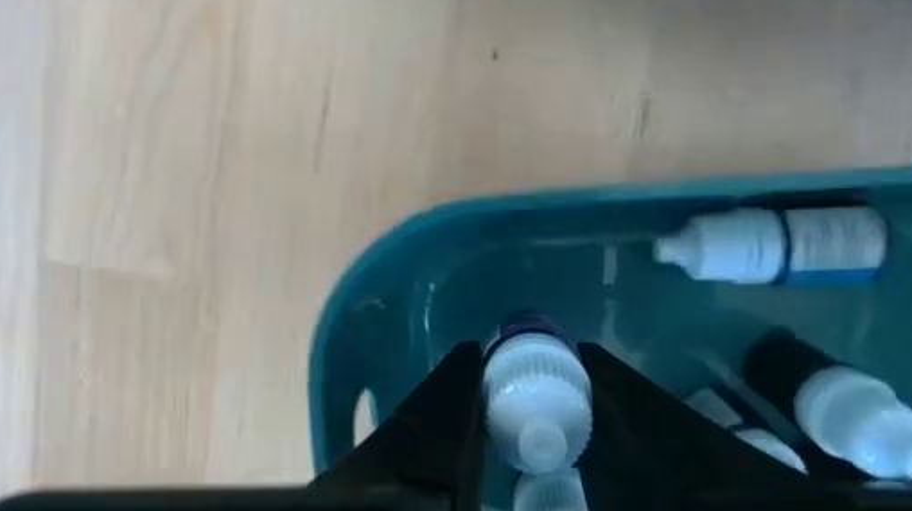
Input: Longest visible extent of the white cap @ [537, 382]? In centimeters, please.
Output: 2.1 cm
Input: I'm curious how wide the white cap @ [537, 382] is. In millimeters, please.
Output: 15 mm
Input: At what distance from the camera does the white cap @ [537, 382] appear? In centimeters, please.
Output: 8.2 cm
